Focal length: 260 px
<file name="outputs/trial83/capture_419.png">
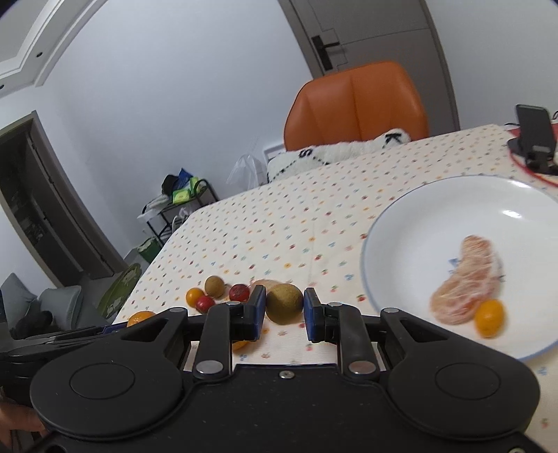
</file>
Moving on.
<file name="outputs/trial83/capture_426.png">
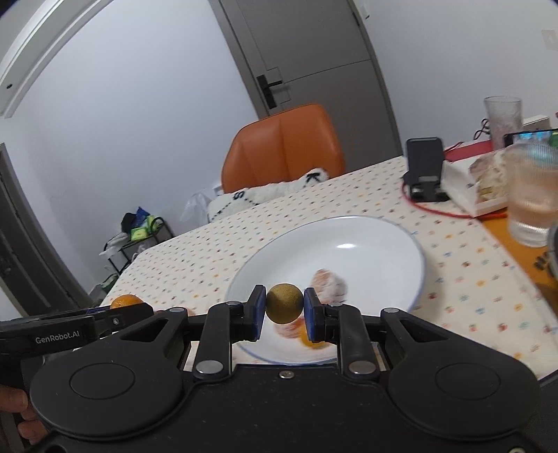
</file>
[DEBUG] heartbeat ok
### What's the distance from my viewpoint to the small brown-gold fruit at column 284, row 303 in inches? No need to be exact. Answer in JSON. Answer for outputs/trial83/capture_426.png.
{"value_in": 5}

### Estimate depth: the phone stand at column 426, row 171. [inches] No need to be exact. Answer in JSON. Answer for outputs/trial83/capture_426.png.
{"value_in": 14}

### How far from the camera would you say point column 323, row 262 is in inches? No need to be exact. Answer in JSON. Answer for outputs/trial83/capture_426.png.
{"value_in": 12}

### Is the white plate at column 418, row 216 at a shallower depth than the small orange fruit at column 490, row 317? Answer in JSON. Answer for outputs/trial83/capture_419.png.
{"value": false}

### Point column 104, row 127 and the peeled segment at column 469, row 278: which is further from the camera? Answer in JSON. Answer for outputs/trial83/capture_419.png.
{"value": "point column 104, row 127"}

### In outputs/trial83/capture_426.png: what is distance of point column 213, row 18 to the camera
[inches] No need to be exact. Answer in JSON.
{"value_in": 49}

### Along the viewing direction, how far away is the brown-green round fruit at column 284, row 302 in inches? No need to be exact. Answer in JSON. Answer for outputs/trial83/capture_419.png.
{"value_in": 5}

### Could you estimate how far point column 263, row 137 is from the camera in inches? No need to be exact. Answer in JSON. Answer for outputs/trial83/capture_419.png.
{"value_in": 66}

